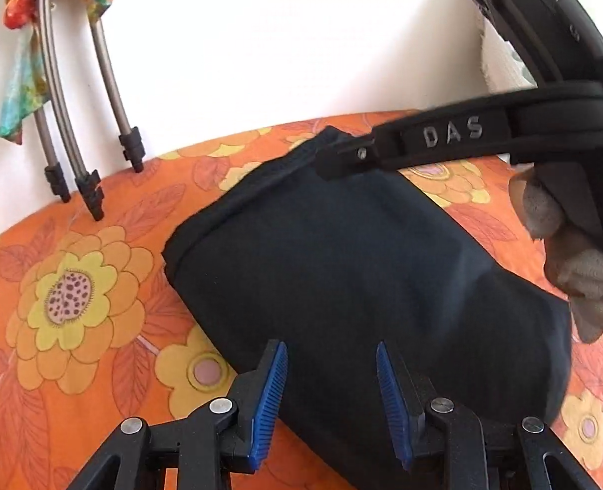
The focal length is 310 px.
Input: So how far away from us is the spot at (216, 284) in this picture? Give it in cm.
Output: 18.2
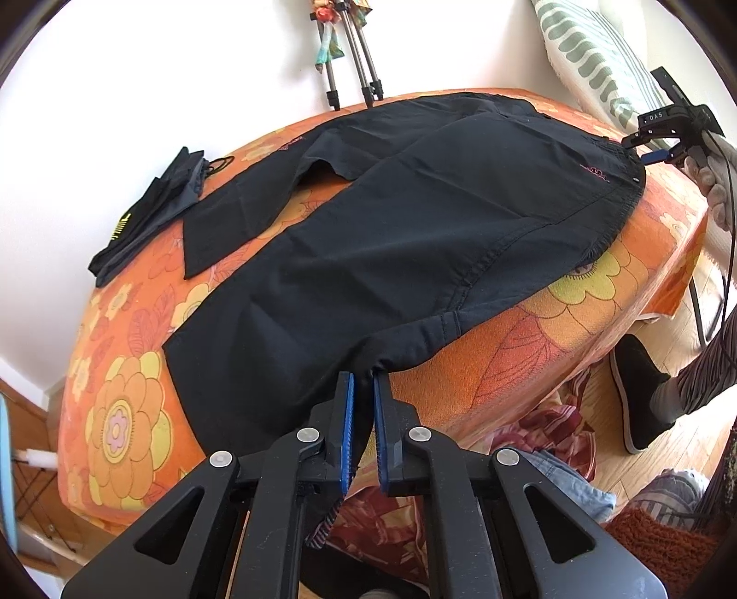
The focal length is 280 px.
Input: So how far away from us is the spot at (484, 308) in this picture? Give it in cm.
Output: 14.4
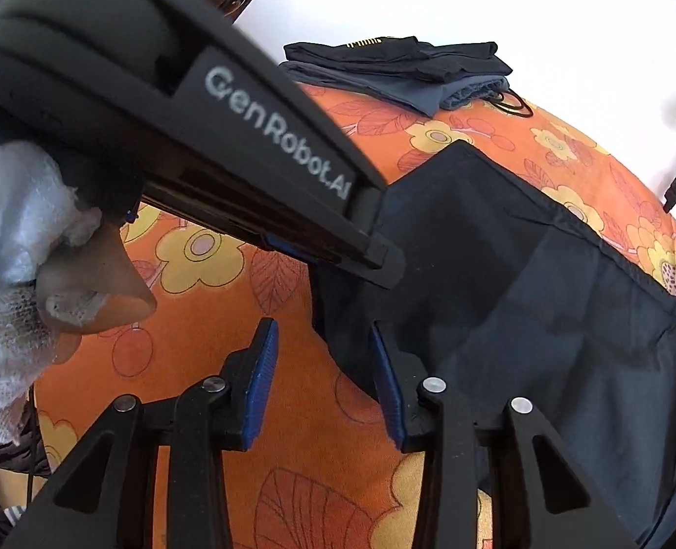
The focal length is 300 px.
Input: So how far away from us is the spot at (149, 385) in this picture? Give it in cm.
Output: 12.0
